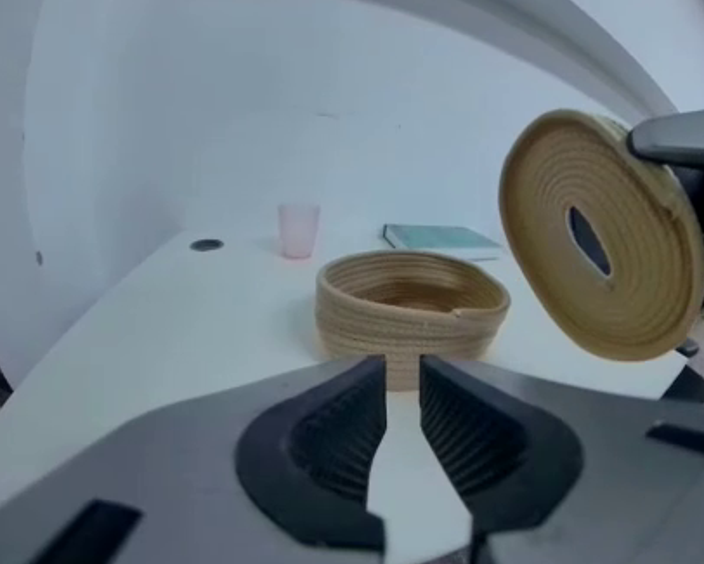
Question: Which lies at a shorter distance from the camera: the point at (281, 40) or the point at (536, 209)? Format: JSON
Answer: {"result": "point at (536, 209)"}

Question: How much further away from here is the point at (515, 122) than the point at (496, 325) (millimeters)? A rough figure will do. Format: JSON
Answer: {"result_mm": 321}

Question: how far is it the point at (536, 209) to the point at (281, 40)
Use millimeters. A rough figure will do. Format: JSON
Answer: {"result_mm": 586}

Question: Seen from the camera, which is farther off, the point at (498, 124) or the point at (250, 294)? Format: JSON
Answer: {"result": "point at (498, 124)"}

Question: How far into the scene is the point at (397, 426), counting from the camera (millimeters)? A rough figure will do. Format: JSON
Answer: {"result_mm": 210}

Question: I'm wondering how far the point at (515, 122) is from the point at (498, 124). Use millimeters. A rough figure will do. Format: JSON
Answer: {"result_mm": 69}

